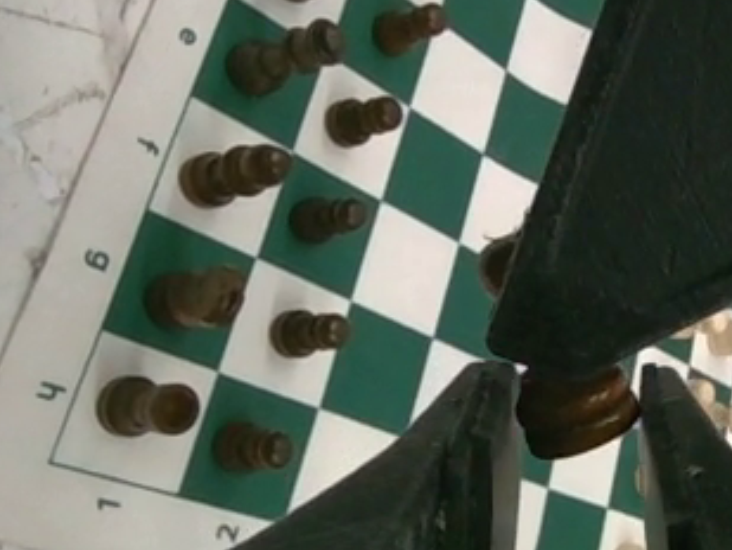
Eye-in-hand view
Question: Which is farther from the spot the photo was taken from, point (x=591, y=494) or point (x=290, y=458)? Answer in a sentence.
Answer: Point (x=591, y=494) is further away.

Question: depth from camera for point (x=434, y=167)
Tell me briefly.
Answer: Roughly 14.9 in from the viewpoint.

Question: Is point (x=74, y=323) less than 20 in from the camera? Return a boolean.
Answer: True

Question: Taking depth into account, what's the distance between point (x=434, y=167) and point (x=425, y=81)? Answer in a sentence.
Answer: It's about 1.2 in.

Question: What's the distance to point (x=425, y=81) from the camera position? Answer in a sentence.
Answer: Point (x=425, y=81) sits about 14.9 in away.

